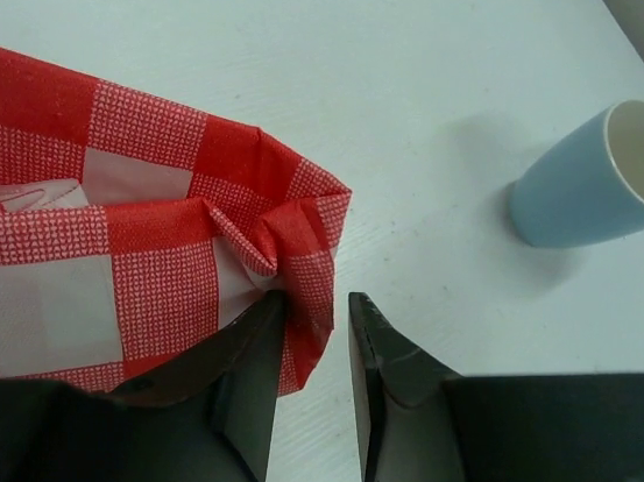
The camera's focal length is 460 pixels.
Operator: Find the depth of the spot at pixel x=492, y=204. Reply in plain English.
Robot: The spot at pixel x=492, y=204 has a depth from the camera of 0.351 m.
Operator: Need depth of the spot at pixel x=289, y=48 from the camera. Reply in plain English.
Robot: The z-distance from the camera to the spot at pixel x=289, y=48 is 0.340 m.
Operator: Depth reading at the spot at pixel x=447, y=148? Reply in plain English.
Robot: Along the camera's viewing axis, the spot at pixel x=447, y=148 is 0.355 m out.
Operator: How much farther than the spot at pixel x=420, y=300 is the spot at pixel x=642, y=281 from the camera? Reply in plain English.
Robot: The depth offset of the spot at pixel x=642, y=281 relative to the spot at pixel x=420, y=300 is 0.065 m.
